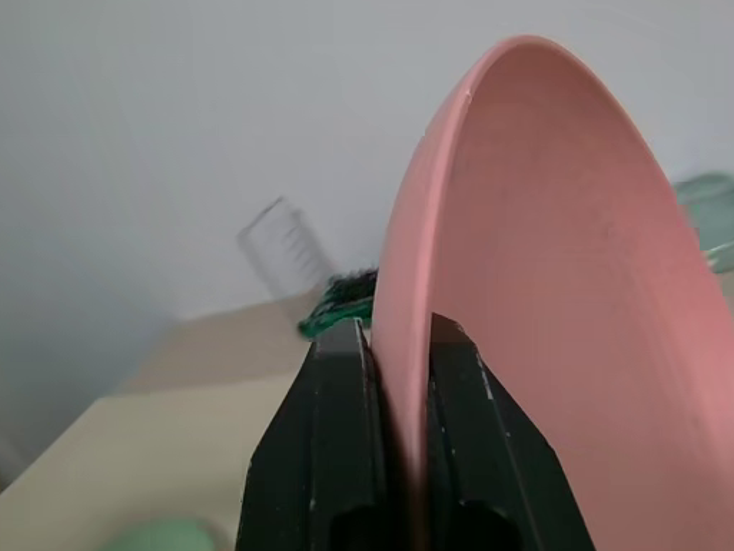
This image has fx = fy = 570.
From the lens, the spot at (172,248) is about 87.0 cm away.
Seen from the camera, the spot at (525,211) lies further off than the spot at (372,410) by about 9.1 cm.
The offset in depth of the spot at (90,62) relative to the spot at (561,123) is 59.3 cm.
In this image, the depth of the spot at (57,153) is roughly 84.7 cm.
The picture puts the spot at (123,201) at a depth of 85.1 cm.
